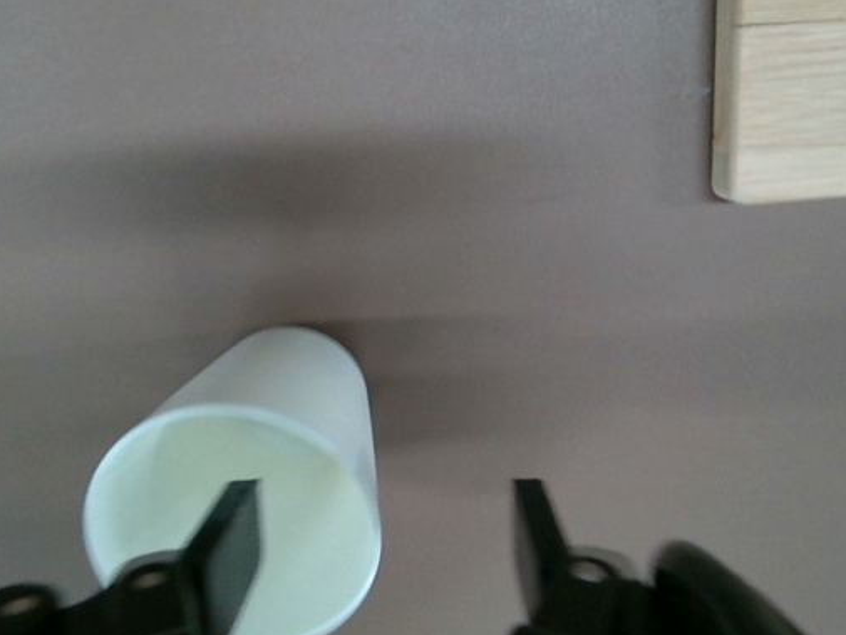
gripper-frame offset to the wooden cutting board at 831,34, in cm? 13.7 right / 12.7 up / 4.8 forward
